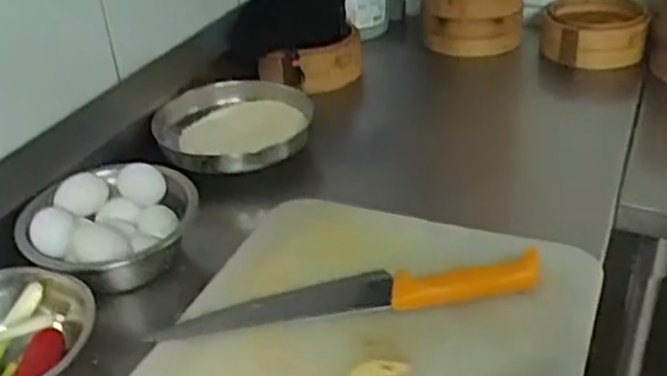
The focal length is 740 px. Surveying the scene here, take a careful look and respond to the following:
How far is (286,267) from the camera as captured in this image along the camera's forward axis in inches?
30.78

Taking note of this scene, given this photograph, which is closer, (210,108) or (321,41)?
(210,108)

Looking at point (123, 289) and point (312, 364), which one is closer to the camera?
point (312, 364)

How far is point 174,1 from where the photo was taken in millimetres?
1186

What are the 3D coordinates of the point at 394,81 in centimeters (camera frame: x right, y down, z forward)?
(9.3, -16.3, 113.1)

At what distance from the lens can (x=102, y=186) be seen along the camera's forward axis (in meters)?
0.798

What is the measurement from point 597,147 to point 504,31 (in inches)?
9.49

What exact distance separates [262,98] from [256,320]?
42.4cm

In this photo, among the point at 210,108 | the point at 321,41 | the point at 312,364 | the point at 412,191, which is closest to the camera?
the point at 312,364

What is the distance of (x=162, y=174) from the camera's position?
80.4cm

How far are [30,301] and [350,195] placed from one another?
75.0 centimetres

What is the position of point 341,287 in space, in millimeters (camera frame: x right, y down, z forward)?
(7, 89, 666)

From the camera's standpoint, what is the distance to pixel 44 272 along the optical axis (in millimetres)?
684

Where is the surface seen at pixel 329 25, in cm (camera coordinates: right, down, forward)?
(-0.6, -23.9, 108.8)

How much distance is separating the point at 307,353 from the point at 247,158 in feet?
1.067

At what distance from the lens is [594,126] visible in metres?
1.149

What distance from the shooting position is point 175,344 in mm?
646

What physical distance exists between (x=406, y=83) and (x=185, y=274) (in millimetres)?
500

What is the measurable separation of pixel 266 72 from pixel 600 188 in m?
0.607

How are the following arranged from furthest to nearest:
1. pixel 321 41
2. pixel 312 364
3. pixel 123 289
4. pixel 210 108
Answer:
pixel 321 41 > pixel 210 108 > pixel 123 289 > pixel 312 364

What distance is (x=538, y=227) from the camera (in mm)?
1374

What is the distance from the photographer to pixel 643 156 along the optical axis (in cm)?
118.4

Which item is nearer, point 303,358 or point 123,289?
point 303,358
